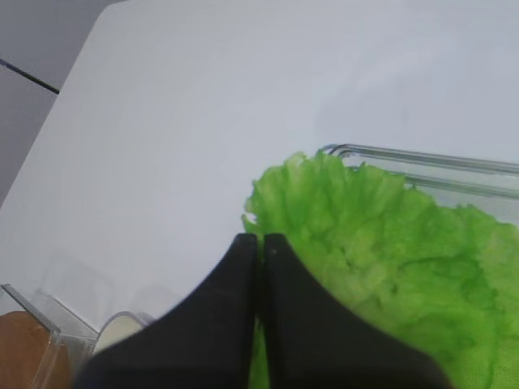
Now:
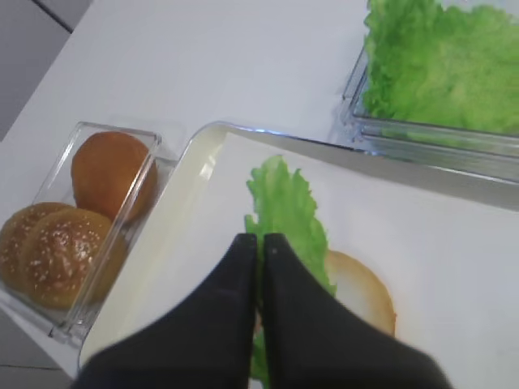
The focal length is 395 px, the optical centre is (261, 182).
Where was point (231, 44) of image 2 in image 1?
[171, 168]
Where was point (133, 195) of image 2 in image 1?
out of view
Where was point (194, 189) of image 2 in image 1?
out of view
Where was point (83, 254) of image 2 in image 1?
out of view
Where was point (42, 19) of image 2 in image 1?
[42, 92]
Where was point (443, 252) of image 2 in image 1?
out of view
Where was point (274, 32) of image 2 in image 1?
[215, 159]
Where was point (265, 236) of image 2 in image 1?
on the gripper
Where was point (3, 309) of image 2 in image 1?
out of view
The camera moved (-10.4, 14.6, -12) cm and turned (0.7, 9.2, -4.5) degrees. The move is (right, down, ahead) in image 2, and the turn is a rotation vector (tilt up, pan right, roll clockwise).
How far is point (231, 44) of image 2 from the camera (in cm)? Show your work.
Match in image 1: (171, 168)
Lens distortion: small
Corrected for the turn = (171, 168) rotated by (-0.7, -9.2, 4.5) degrees = (103, 162)
Parallax in x = 103 − 231 = -128 px
Pixels from centre = 103 − 261 = -158 px
Depth = (focal length × move right − pixels from centre × move ahead) ÷ parallax = (395 × (-10.4) − (-158) × (-12)) ÷ (-128) = (-4108 − 1896) ÷ (-128) = -6004 ÷ (-128) = 46.9 cm
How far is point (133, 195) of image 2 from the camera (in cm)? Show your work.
Match in image 1: out of view, so can't triangulate
Estimated depth ≈ 37.0 cm
